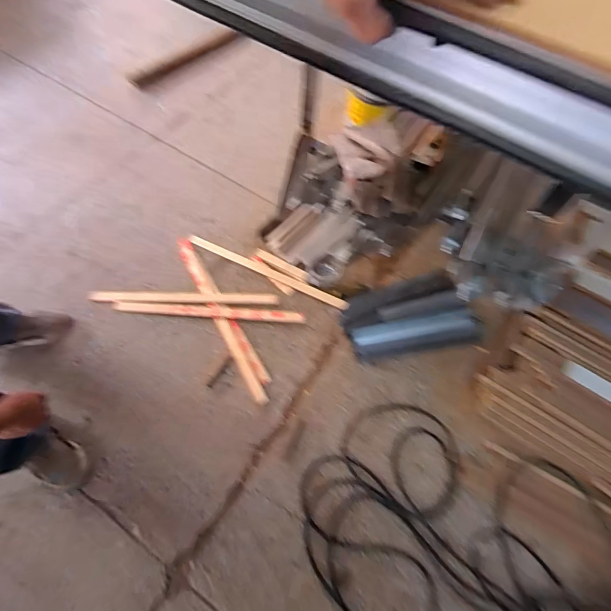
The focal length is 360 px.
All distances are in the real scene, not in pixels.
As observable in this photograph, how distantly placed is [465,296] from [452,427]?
44.8 cm

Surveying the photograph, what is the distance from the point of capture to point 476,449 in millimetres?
1084

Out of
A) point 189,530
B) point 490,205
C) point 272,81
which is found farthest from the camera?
point 272,81

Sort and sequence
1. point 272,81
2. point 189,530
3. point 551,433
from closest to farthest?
point 189,530 < point 551,433 < point 272,81

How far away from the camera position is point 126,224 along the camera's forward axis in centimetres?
137.7

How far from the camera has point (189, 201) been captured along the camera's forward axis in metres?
1.45

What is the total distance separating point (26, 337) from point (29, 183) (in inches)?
29.04

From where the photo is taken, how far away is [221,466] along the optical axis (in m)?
1.01

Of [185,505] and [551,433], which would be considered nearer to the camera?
[185,505]

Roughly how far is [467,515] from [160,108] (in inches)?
78.04

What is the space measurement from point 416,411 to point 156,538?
0.82 m

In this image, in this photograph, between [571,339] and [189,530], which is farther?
[571,339]

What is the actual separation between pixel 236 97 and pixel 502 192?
1.29m

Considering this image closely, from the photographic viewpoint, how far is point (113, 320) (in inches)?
46.92

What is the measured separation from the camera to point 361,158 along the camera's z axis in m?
1.02

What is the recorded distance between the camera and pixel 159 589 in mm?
888

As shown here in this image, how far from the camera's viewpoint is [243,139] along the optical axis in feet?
5.34

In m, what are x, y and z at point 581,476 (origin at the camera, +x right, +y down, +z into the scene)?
(0.801, 0.496, 1.036)

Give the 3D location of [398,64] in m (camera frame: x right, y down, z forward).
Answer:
(0.097, -0.250, 0.370)

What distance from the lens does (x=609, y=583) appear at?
36.15 inches

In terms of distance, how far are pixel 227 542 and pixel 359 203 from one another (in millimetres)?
972

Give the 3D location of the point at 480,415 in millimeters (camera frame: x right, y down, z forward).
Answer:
(548, 343, 1117)
